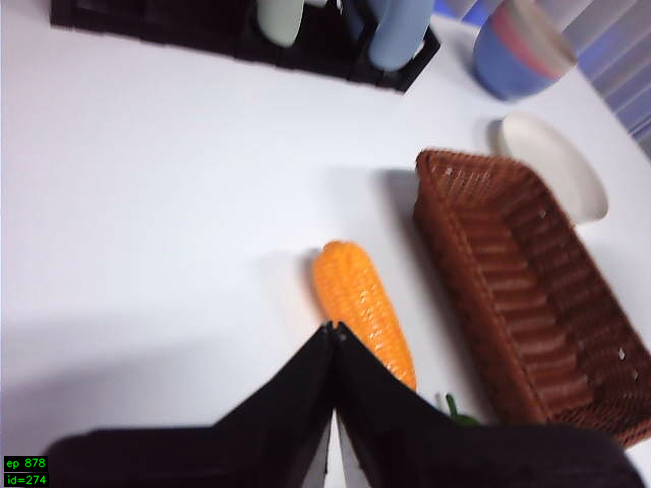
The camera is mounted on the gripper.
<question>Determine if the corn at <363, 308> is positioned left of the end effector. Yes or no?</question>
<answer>no</answer>
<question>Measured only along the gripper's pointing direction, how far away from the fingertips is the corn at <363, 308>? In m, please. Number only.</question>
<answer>0.18</answer>
